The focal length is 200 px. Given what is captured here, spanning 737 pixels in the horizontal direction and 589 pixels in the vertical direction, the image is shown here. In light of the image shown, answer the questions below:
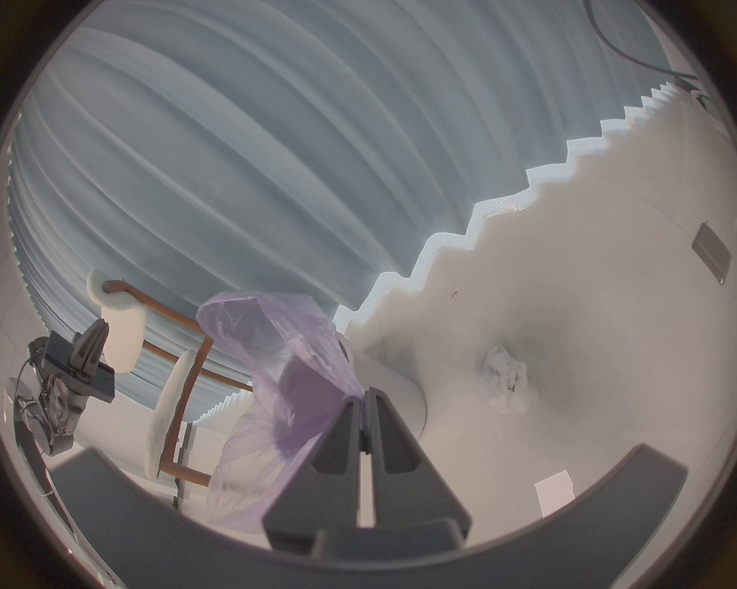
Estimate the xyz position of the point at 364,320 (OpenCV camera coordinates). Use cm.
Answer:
(-1.2, 9.0, 68.7)

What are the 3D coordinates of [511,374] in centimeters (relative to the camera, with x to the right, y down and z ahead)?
(20.7, 11.7, 23.7)

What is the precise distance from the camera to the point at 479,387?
12.65 inches

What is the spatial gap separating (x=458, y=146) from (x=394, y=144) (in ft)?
0.481

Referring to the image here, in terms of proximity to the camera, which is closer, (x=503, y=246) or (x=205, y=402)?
(x=503, y=246)

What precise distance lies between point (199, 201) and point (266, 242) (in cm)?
20.0

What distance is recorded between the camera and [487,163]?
1.251ft

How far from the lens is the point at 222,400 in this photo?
4.506 feet

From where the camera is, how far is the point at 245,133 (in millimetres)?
309

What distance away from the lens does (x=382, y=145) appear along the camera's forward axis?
1.291ft

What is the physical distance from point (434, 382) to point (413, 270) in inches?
14.08

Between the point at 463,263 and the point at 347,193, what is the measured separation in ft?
1.136

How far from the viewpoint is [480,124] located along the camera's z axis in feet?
1.046

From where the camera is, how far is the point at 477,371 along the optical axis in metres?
0.345

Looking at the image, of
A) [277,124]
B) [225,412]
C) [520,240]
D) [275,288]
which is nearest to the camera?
[277,124]

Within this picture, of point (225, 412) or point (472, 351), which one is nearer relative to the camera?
point (472, 351)

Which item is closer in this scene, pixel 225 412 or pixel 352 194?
pixel 352 194

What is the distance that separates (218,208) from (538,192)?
85.5 cm

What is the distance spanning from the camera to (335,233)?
1.872 feet

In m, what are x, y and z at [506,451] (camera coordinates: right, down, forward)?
(0.218, 0.247, 0.220)

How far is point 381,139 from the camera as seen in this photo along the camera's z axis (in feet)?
1.242

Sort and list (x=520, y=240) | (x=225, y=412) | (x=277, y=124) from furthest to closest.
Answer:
(x=225, y=412) > (x=520, y=240) > (x=277, y=124)

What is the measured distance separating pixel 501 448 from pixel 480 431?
0.154ft
